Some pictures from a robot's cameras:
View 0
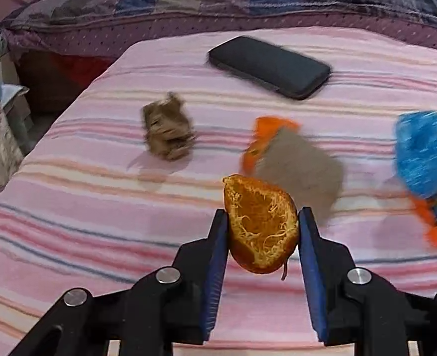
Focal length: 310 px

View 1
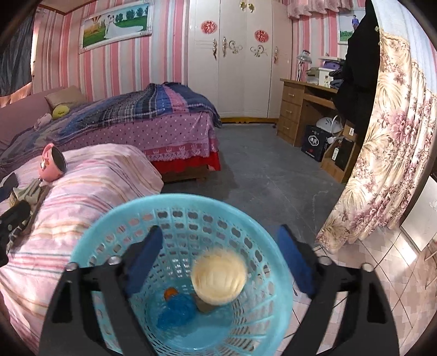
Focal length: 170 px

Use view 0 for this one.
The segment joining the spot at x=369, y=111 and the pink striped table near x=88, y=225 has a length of 29 centimetres.
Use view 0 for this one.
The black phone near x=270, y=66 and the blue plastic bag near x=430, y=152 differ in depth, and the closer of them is the blue plastic bag.
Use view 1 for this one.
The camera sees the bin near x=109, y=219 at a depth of 19 centimetres.
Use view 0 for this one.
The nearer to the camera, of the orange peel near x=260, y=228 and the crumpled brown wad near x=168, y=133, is the orange peel.
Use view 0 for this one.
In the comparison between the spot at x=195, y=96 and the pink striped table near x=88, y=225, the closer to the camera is the pink striped table near x=88, y=225.
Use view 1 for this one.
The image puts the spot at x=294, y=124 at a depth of 165 centimetres.
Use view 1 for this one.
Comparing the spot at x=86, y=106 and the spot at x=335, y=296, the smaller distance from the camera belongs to the spot at x=335, y=296.
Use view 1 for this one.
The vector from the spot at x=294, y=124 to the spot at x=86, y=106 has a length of 250 centimetres.
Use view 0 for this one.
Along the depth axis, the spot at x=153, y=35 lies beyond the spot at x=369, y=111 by 61 centimetres.
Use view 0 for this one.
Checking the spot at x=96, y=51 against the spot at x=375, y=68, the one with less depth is the spot at x=375, y=68.
